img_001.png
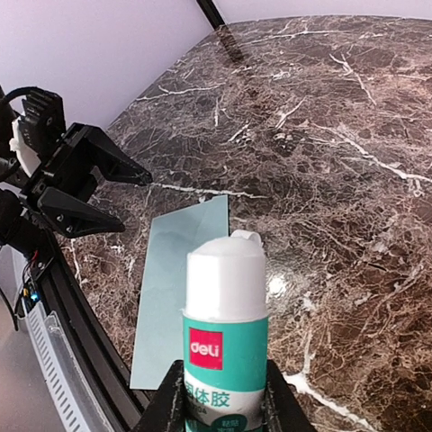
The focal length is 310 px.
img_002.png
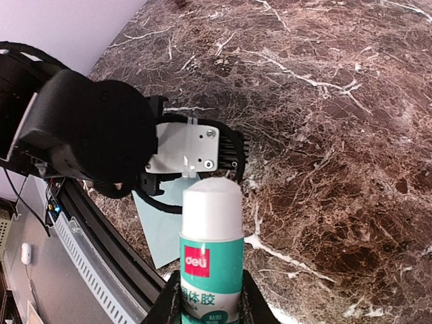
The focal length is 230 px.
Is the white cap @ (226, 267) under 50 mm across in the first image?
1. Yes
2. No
1
